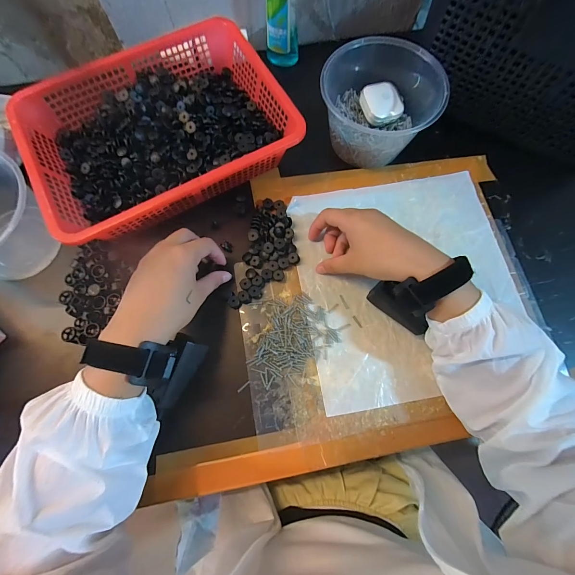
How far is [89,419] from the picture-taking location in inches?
8.90

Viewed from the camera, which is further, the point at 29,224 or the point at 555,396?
the point at 29,224

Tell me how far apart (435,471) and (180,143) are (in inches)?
18.84

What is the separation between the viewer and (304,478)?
38.6 centimetres

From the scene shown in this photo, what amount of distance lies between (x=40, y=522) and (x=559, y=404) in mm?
409

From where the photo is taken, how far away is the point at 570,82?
1.058 feet

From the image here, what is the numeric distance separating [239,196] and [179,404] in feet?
0.874

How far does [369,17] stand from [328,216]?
36.8cm

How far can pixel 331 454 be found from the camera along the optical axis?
305mm

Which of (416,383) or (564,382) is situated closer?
(564,382)

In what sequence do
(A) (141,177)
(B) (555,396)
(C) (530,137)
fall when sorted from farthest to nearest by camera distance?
(C) (530,137) > (A) (141,177) > (B) (555,396)

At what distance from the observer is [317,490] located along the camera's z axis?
37.1cm

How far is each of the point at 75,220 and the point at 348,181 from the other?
33.8cm

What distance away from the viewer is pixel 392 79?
377mm

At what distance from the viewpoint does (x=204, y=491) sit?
297mm

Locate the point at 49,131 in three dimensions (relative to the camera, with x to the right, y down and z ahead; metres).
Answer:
(-0.307, -0.202, 0.374)

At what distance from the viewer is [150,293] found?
0.258m

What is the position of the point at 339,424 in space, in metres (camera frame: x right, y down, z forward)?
(0.056, 0.148, 0.313)

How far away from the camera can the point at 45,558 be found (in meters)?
0.203

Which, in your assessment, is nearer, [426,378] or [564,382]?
[564,382]

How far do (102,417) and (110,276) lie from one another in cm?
17.8

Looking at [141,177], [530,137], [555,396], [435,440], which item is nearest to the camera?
[555,396]

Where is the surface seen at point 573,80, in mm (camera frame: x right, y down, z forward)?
(315, -229, 319)
